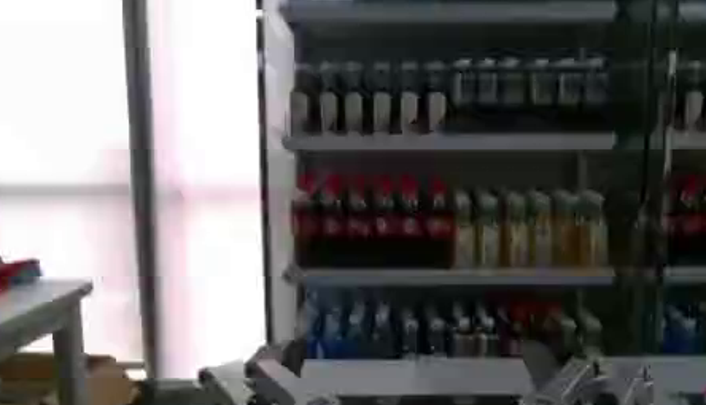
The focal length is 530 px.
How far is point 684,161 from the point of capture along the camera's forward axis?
160.5 cm

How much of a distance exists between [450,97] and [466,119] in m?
0.076

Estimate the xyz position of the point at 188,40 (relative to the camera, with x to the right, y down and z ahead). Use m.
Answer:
(-0.609, -0.602, 2.011)

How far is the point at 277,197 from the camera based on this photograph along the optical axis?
1467mm

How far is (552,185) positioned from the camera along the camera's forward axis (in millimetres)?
1694

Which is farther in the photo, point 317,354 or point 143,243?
point 143,243

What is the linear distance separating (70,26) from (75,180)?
23.00 inches

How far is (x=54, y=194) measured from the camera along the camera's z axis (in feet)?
6.999

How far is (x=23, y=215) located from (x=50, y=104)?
45.6 cm

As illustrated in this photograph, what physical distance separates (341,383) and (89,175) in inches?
72.68

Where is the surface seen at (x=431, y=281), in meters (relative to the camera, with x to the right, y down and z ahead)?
(0.210, 0.211, 1.374)

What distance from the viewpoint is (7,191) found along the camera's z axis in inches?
84.63

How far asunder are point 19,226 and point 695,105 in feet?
7.906

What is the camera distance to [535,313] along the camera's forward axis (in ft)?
4.634

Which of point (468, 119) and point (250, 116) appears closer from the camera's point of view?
point (468, 119)

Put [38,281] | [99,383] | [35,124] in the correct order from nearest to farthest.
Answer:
[38,281], [99,383], [35,124]

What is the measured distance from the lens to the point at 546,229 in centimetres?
136.6

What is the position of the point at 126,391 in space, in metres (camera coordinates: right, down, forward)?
(-0.822, 0.690, 1.931)

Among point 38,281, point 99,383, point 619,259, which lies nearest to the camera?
point 38,281

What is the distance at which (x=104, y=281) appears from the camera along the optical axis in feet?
7.031

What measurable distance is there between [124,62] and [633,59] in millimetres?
1737

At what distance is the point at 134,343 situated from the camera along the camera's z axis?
2.143m

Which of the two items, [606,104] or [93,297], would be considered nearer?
[606,104]
